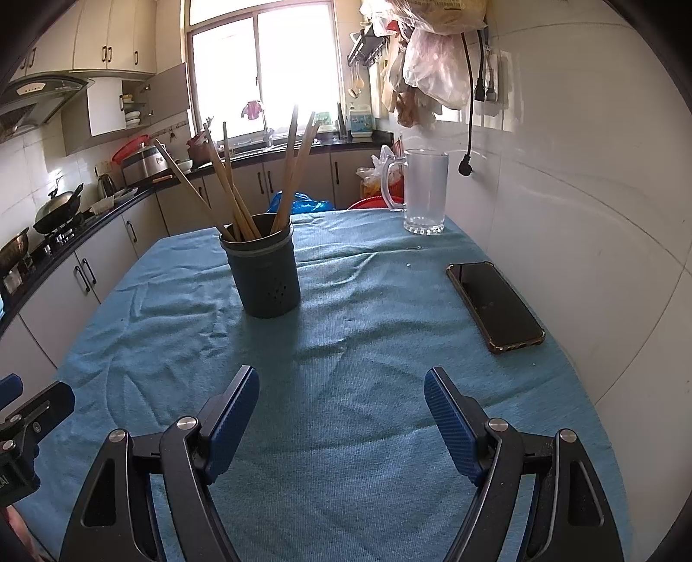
- Tell me which of the spot at (353, 134) and the dark holder at pixel (266, 276) is more distant from the lens.
(a) the spot at (353, 134)
(b) the dark holder at pixel (266, 276)
- (a)
- Tell me which of the spot at (480, 158) and the spot at (350, 142) is more distant from the lens.
(a) the spot at (350, 142)
(b) the spot at (480, 158)
- (a)
- Tell me which of the spot at (508, 411) and the spot at (340, 164) is more distant from the lens.
(a) the spot at (508, 411)
(b) the spot at (340, 164)
- (b)
- Tell me which of the spot at (241, 501) and the spot at (215, 175) is more distant from the lens.
(a) the spot at (215, 175)
(b) the spot at (241, 501)
- (a)
- How long would a straight line from the spot at (480, 158) to the dark holder at pixel (266, 276) be?
(a) 1167 mm
(b) 595 mm
- (b)
